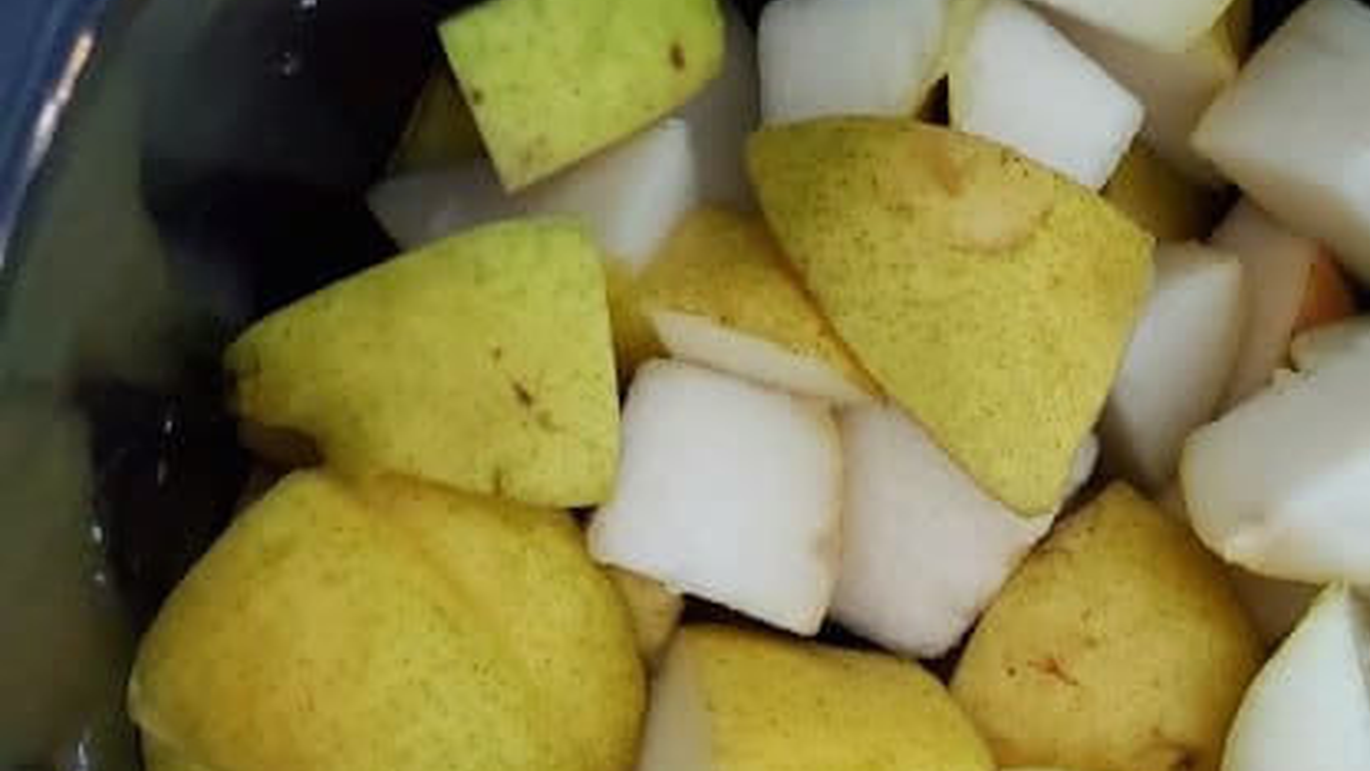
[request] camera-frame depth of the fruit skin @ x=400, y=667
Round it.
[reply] The camera is 42cm from the fruit skin @ x=400, y=667.
